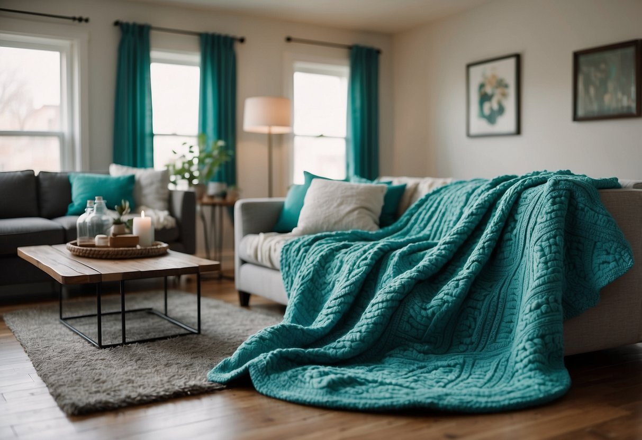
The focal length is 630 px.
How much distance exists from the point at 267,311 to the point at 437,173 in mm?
3062

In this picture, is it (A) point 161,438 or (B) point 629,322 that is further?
(B) point 629,322

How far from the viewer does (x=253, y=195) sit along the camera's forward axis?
591cm

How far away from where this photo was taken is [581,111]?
4.64m

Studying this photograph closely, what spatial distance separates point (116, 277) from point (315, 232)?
1245 mm

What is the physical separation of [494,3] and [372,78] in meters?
1.45

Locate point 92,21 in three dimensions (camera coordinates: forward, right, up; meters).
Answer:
(5.07, -1.84, 1.60)

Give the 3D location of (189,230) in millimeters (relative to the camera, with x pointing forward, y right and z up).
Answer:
(4449, -931, -77)

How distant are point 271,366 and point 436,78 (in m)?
4.49

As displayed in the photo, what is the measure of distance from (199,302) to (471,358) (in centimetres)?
133

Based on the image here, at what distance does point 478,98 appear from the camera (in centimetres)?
555

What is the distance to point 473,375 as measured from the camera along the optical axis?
6.87ft

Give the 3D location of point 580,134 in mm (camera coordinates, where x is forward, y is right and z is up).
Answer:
(4695, 1933, 637)

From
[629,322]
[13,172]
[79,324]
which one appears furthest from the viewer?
[13,172]

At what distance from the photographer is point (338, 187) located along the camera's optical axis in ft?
12.1

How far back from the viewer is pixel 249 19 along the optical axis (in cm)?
575

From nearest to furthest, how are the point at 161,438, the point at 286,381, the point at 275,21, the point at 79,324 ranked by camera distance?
1. the point at 161,438
2. the point at 286,381
3. the point at 79,324
4. the point at 275,21

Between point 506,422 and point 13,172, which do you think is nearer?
point 506,422

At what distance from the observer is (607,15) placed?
445cm

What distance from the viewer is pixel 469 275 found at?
2342mm

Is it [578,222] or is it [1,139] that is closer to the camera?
[578,222]

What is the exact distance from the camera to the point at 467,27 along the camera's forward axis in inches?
222

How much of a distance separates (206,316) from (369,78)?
3708mm
